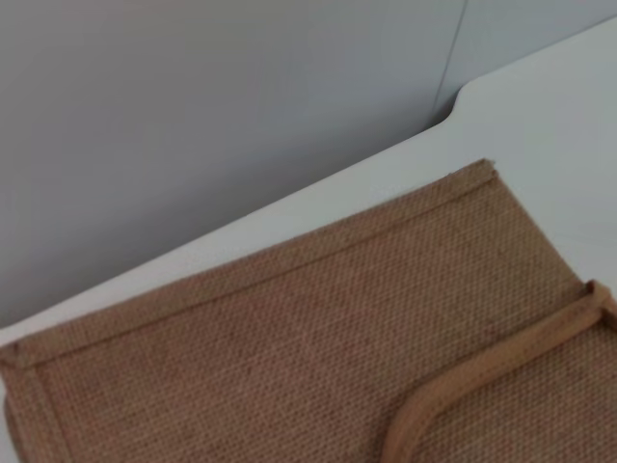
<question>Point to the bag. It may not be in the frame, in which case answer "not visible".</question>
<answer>(290, 348)</answer>
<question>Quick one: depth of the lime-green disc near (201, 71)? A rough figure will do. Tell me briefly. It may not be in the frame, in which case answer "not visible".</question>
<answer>not visible</answer>
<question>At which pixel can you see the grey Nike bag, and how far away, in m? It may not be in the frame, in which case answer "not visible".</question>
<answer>not visible</answer>
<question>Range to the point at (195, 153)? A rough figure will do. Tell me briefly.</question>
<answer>Maybe 0.32 metres.</answer>
